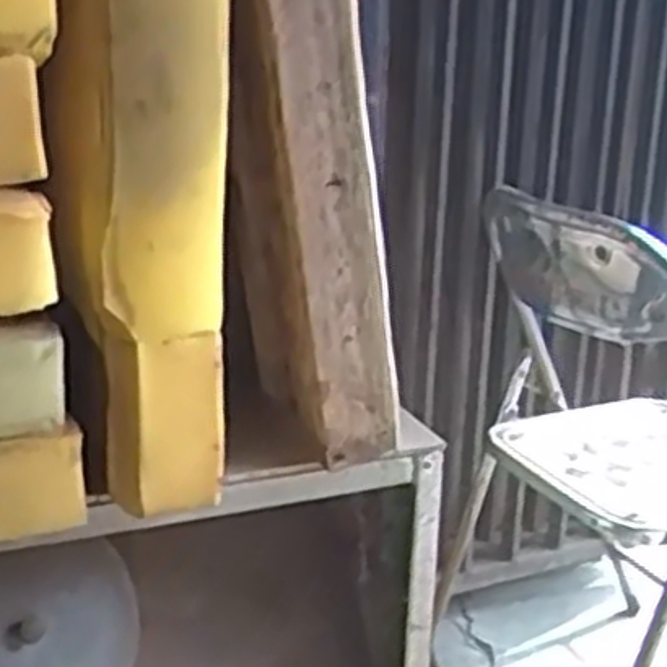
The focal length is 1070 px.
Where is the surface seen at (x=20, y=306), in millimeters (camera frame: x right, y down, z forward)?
(-270, -23, 919)

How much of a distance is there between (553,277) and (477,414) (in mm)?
414

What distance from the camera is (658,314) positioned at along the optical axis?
4.503 ft

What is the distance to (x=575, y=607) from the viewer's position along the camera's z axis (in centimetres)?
202.6

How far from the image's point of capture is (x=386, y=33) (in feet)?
4.855

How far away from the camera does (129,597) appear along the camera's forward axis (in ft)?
4.023

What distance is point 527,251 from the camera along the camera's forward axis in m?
1.501

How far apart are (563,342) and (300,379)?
76.0cm

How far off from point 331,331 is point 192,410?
0.170 metres

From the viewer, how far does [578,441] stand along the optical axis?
68.19 inches

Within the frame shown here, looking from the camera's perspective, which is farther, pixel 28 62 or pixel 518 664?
pixel 518 664

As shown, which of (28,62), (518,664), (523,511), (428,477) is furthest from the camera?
(523,511)

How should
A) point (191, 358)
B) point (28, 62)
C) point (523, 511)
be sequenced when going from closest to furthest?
point (28, 62) → point (191, 358) → point (523, 511)

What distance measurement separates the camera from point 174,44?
903 millimetres

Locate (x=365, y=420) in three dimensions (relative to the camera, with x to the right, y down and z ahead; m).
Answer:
(0.034, 0.093, 1.151)

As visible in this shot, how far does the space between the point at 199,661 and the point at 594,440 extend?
746 mm

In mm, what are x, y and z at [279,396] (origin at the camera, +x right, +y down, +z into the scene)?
(-63, 72, 1233)

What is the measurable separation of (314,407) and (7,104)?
0.466m

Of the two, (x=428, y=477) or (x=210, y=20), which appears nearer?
(x=210, y=20)

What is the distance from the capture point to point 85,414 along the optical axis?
3.390 ft

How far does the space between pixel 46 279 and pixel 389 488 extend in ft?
1.706

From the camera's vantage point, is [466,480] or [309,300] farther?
[466,480]

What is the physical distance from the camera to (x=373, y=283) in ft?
3.626
